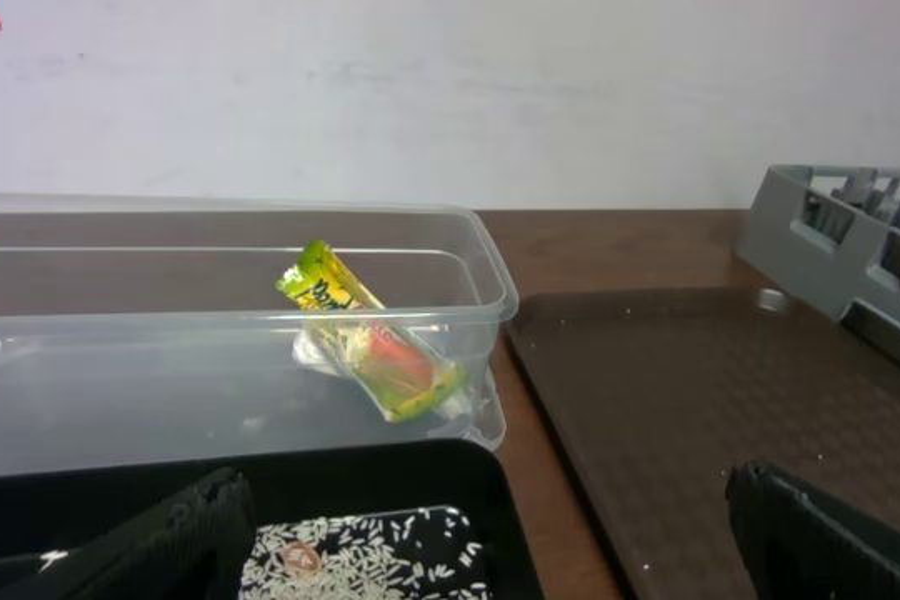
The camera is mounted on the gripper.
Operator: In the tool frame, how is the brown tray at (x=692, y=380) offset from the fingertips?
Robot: You'd move 15.1 cm right, 15.6 cm down and 26.2 cm forward.
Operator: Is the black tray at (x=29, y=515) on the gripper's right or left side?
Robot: My answer: left.
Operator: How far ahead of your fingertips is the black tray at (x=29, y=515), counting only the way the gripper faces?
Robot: About 9.4 cm, forward only.
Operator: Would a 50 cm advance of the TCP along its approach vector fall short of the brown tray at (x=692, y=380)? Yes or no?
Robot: no
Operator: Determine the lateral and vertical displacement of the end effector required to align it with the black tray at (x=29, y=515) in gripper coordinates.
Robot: The alignment correction needed for the black tray at (x=29, y=515) in the gripper frame is 19.5 cm left and 11.1 cm down.
